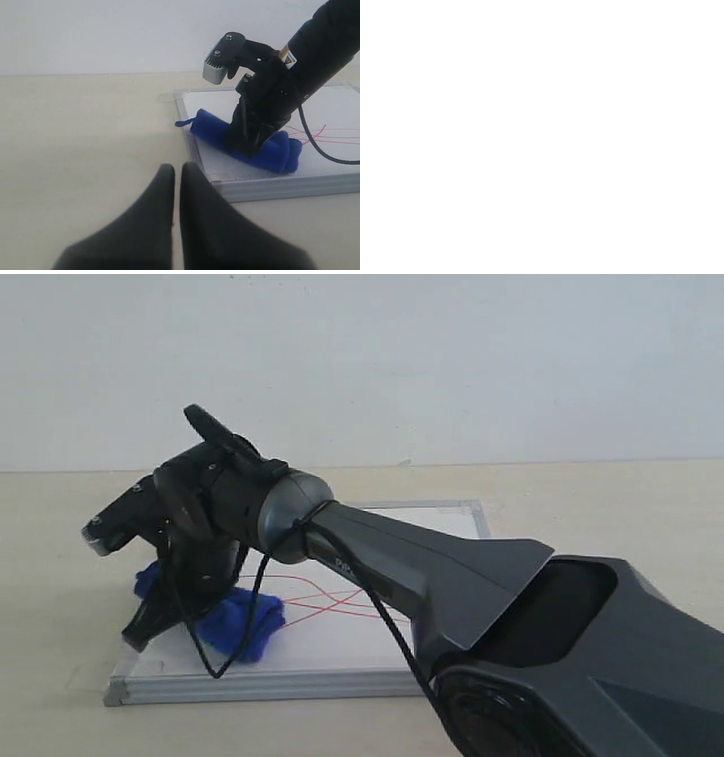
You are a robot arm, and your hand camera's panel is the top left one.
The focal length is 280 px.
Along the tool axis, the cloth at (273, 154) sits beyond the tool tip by 9.4 inches.
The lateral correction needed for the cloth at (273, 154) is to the right.
